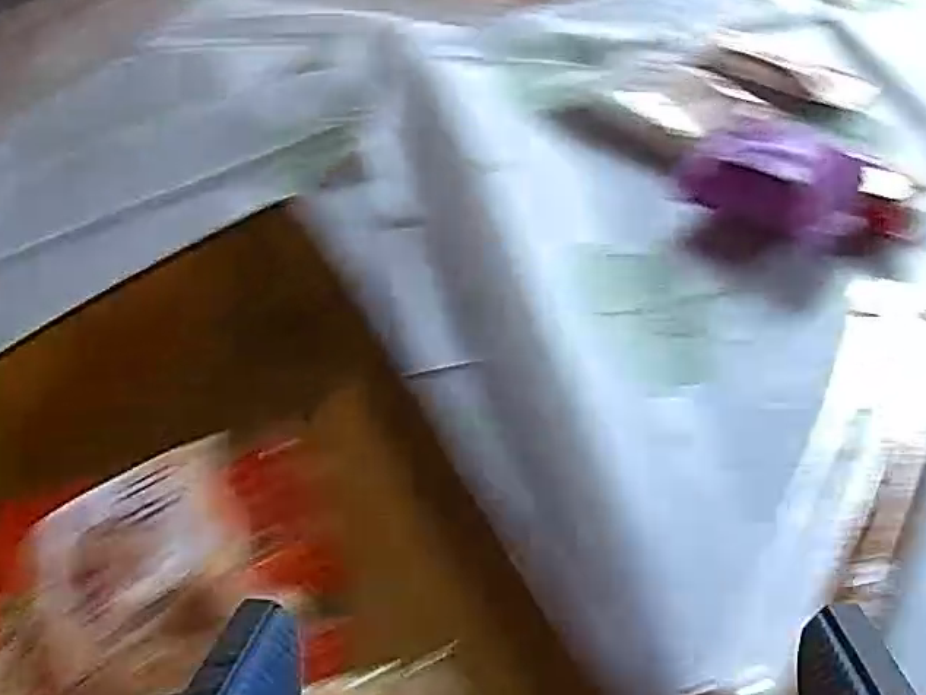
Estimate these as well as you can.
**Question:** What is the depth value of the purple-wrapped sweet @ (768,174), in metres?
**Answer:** 0.295 m.

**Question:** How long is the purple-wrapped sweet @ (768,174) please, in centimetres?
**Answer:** 6.2 cm.

